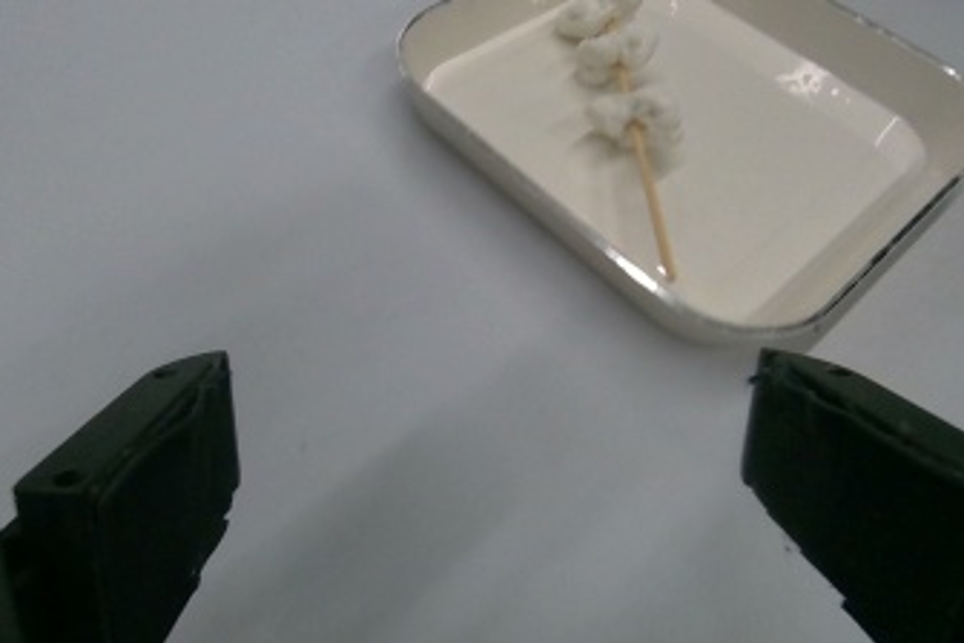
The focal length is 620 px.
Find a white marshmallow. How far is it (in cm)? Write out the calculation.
Position in the image: (641, 107)
Edge pixels: (592, 120), (678, 120)
Size in the image = 678 - 592 = 86 px
Physical size ~ 2.9 cm
Distance from the camera = focal length * physical size / size in the image = 620 * 2.9 / 86 = 20.9 cm
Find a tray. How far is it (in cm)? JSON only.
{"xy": [842, 130], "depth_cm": 20.9}
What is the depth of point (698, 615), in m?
0.130
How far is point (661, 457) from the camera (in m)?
0.147
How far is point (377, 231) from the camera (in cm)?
17.7
